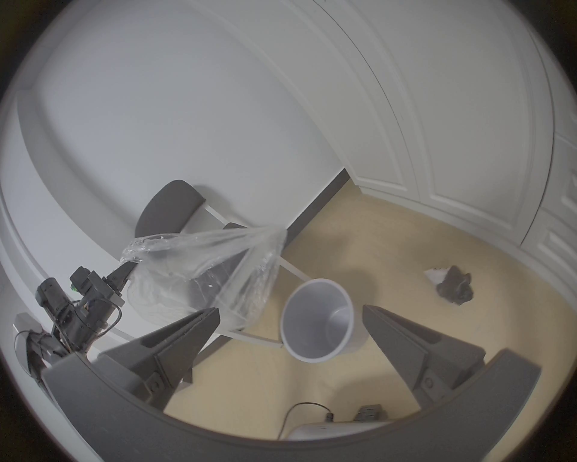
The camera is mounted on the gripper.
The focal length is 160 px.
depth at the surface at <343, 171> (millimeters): 1009
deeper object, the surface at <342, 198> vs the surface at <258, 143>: surface at <342, 198>
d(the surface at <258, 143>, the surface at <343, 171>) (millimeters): 607
